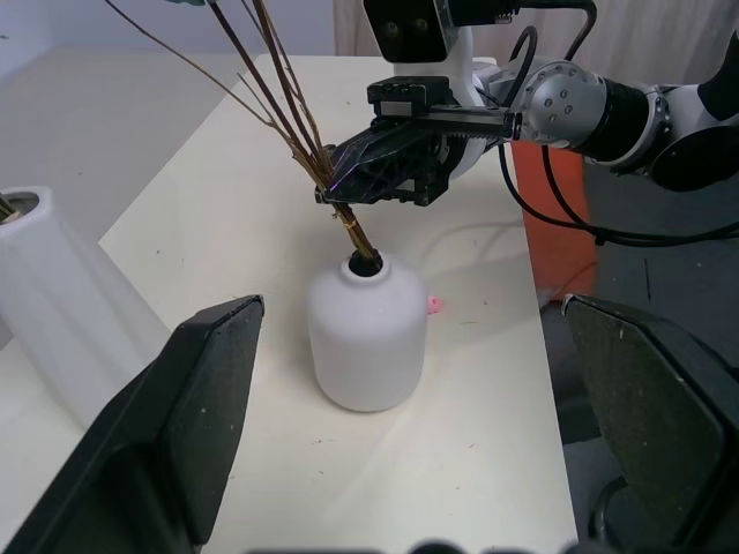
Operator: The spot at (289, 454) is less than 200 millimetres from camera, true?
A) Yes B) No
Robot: B
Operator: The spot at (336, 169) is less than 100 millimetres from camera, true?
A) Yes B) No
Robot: B
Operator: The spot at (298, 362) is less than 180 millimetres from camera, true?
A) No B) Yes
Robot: A
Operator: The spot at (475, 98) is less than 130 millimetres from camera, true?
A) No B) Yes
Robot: A
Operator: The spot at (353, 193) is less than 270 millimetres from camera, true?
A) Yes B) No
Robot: A
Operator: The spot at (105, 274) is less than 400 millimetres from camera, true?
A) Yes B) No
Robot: A
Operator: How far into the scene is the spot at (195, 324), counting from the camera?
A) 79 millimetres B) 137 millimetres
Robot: A
